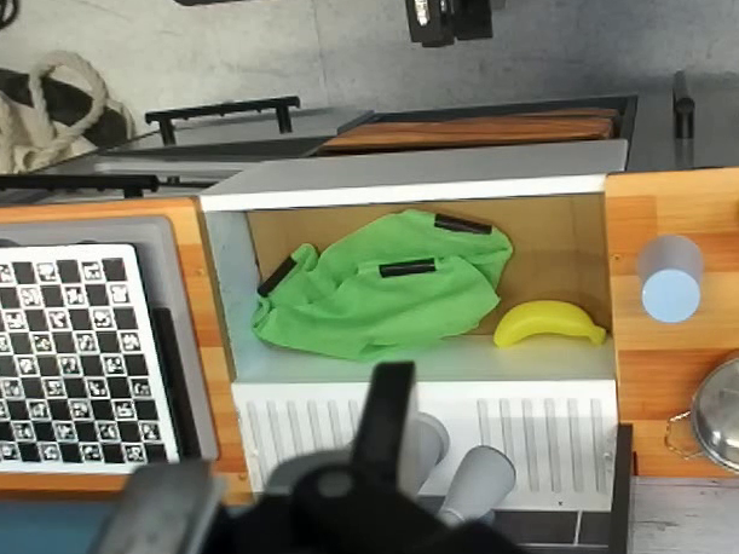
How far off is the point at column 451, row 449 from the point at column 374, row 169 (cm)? 25.2 cm
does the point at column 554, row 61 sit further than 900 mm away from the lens yes
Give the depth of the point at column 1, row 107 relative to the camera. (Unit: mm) 1421 mm
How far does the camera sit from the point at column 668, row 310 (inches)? 22.5 in
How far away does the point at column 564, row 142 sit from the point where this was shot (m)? 0.795 m
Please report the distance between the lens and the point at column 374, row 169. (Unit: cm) 78.8 cm
